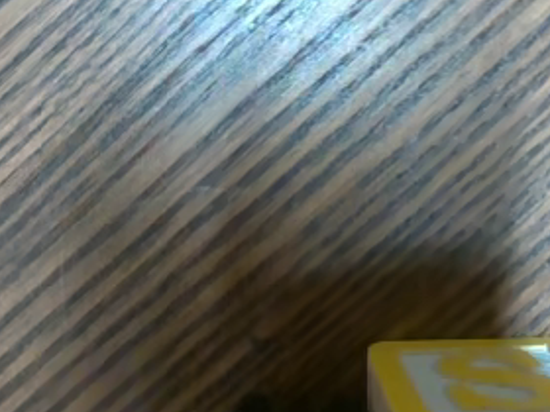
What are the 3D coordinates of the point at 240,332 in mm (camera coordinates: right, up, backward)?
(-5, -19, -97)

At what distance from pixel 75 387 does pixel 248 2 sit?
0.06m

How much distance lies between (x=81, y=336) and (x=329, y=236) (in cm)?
4.1

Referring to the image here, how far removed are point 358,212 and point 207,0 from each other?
3.8cm

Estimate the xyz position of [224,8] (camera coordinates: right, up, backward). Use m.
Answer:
(-0.007, 0.029, -0.093)

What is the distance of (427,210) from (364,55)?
25 millimetres

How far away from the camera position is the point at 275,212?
0.10 meters

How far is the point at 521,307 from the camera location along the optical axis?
9.5 cm

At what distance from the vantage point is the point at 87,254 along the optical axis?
0.320 feet

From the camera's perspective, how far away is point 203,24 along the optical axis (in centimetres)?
9.4

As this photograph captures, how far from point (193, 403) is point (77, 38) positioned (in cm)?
5.8

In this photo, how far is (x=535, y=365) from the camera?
8.3 centimetres

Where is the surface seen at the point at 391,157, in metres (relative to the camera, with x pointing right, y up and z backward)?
(0.017, 0.007, -0.094)

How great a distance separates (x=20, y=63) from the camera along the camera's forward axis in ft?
0.31

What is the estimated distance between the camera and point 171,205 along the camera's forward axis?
0.10 metres

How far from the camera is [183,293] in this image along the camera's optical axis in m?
0.10

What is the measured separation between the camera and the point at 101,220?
0.318 ft

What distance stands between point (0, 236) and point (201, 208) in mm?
31
